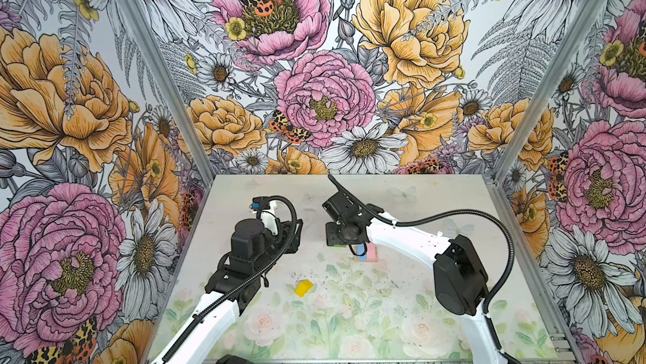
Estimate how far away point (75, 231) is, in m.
0.634
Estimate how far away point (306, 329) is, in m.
0.849
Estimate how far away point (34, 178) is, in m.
0.549
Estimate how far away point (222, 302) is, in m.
0.511
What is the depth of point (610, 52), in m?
0.762
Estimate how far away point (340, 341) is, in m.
0.833
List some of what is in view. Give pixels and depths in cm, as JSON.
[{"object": "yellow wood block", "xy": [305, 286], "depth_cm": 91.9}]
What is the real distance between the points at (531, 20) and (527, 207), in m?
0.606
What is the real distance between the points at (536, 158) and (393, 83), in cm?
56.8
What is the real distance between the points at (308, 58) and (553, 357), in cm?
108.8
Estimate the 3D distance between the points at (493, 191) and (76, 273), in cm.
132.6
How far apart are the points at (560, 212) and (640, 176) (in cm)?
26.7
